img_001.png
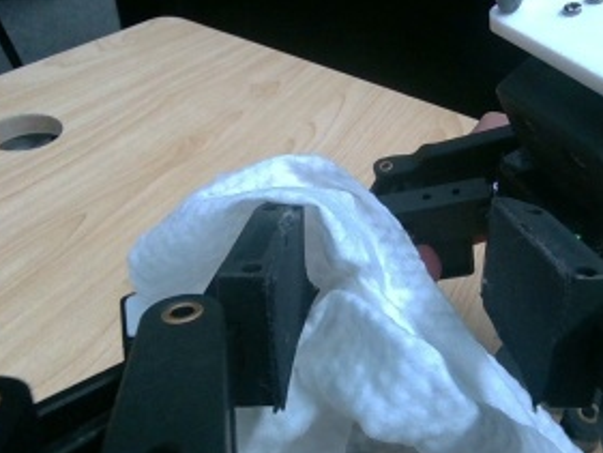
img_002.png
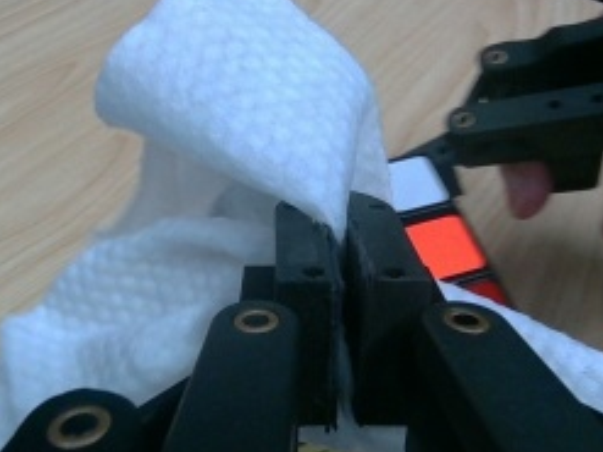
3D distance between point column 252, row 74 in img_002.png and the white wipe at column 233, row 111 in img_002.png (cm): 0.9
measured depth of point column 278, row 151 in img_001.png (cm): 37.0
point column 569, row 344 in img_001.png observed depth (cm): 6.9
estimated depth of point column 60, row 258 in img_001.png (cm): 28.1
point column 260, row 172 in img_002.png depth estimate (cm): 9.7
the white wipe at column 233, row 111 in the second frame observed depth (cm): 9.8
